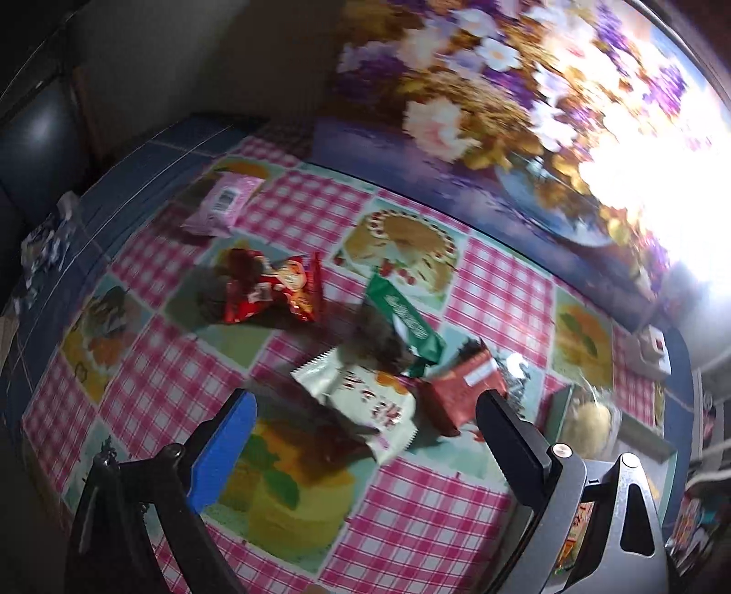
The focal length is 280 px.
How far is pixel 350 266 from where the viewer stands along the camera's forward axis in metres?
0.266

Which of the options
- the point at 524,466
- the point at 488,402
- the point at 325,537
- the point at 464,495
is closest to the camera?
the point at 524,466

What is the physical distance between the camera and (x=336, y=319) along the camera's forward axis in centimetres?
24.0

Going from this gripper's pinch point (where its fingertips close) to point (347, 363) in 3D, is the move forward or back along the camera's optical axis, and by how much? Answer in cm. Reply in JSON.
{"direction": "forward", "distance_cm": 7.4}

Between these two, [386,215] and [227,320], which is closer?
[227,320]

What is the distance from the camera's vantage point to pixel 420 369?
0.728 ft

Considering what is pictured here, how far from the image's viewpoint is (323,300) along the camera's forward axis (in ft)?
0.764

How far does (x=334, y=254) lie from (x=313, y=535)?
24.9 cm

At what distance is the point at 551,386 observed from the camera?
22.9 cm

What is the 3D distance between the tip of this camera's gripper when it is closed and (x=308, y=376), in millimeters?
69

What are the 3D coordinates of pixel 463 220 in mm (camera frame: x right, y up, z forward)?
(120, 114, 313)

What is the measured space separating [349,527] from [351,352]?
0.137 metres

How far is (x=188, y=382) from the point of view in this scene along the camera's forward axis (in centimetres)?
19.8

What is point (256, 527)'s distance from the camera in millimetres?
153

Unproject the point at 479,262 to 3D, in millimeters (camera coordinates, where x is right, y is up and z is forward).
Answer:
(126, 56, 287)

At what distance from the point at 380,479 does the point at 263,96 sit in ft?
1.995

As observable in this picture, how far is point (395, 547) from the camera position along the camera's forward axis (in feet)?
0.512

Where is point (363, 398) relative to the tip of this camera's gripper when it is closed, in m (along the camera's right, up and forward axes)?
(0.000, -0.023, 0.054)

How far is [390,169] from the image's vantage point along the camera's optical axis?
0.309 m

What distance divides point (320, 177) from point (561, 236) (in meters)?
0.309

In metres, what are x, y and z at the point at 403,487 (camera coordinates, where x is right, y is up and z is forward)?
(0.029, -0.130, 0.180)

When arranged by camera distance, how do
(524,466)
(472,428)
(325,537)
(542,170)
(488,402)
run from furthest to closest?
(542,170) → (472,428) → (325,537) → (488,402) → (524,466)

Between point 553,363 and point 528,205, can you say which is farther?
point 528,205

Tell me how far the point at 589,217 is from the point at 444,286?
0.662 feet

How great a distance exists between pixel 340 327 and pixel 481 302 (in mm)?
141

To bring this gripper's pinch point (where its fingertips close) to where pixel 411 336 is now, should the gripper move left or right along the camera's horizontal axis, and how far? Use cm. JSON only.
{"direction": "right", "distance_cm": 3.3}

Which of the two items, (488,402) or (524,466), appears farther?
(488,402)
